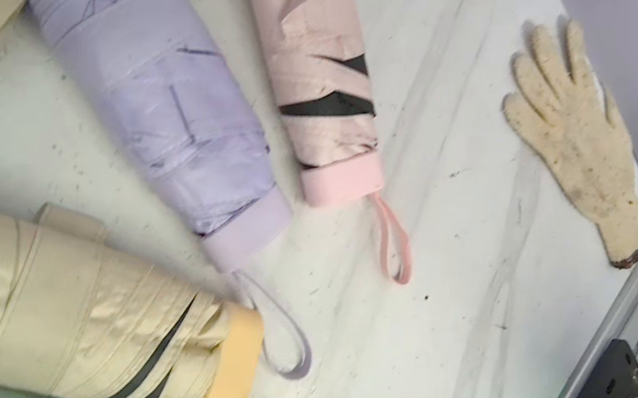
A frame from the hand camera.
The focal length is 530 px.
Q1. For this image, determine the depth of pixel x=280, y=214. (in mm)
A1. 292 millimeters

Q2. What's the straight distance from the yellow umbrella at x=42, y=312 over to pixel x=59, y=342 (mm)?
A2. 13 millimeters

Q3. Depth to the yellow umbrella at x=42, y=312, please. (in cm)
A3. 21.3 centimeters

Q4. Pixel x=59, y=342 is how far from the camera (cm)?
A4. 21.6 centimeters

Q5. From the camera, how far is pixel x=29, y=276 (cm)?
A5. 21.3 centimeters

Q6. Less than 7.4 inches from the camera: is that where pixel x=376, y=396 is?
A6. no

